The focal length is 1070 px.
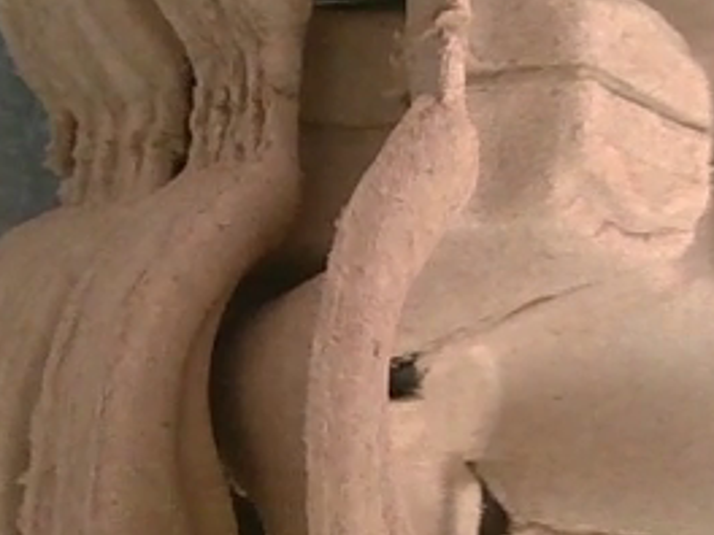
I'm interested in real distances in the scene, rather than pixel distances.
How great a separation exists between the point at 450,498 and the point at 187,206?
64 millimetres

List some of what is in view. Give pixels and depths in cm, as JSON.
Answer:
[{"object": "cardboard carriers", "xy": [550, 287], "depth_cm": 12.6}]

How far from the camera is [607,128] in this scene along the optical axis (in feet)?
0.364

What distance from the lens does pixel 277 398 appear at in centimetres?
10.6

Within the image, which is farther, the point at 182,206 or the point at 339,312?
the point at 182,206

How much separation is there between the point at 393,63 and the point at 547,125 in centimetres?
2.1

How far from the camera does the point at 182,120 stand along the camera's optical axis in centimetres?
13.3

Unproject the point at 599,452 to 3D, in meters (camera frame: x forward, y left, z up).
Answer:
(0.148, -0.034, -0.026)

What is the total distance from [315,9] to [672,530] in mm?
84

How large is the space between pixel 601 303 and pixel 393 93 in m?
0.041

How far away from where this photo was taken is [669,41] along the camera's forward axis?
12.1 centimetres

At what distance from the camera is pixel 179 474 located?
0.344 ft

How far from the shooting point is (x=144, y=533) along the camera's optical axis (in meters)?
0.101

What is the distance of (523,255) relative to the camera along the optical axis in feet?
0.379

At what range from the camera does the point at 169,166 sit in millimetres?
135

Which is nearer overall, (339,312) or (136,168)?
(339,312)

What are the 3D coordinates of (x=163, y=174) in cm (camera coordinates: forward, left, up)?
(13.4, 2.4, 1.2)

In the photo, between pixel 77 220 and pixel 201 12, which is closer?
pixel 201 12
